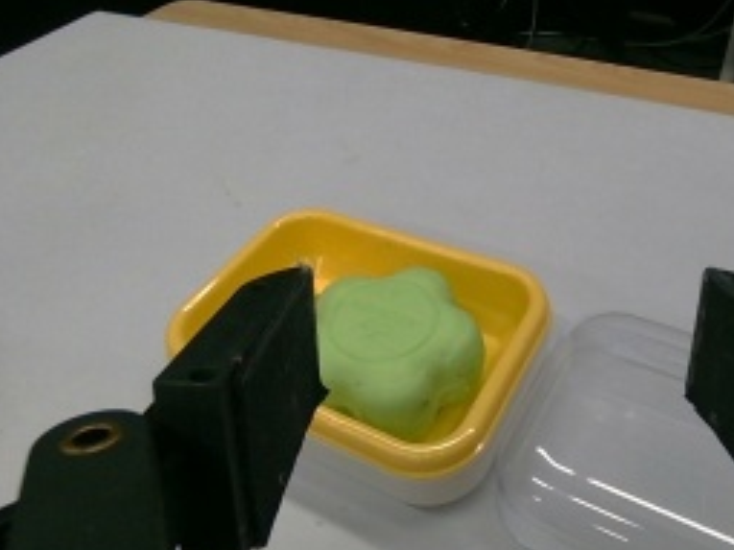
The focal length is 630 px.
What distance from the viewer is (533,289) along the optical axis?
22.6 cm

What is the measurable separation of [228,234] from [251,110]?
0.13 metres

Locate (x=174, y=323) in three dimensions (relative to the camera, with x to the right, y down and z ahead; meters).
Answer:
(-0.071, 0.018, 0.244)

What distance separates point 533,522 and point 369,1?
1.50m

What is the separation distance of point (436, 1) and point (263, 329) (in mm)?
1679

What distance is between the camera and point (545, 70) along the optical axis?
0.45 metres

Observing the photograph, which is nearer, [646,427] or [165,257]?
[646,427]

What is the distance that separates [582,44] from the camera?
1674 mm

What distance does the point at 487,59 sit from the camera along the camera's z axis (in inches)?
18.58

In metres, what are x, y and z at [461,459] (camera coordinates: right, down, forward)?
(0.029, 0.056, 0.188)

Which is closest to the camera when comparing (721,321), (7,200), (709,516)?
(721,321)

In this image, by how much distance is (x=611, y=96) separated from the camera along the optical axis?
1.246 feet

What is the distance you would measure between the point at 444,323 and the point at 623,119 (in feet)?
0.73

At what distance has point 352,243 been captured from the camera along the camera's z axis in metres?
0.27

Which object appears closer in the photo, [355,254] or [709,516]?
[709,516]

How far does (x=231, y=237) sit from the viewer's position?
0.34m

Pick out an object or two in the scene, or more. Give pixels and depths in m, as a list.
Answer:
- block [401,346]: 0.204 m
- lid [646,473]: 0.202 m

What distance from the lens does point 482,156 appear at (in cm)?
35.3
